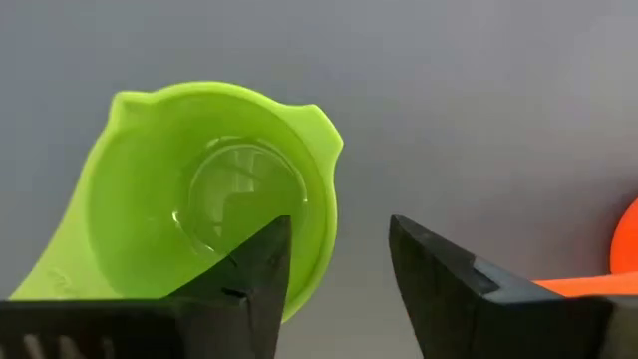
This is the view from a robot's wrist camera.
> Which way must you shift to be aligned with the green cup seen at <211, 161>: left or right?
left
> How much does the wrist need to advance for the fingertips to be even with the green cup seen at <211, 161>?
about 37 millimeters
